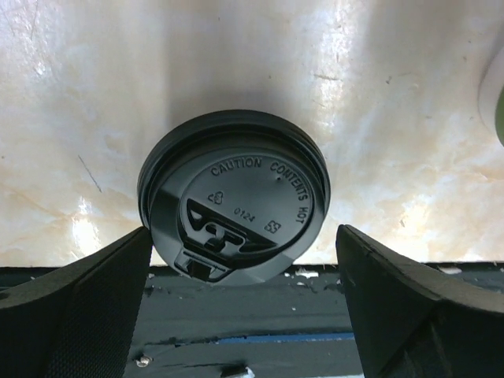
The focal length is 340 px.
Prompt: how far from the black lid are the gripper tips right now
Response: 0.9 in

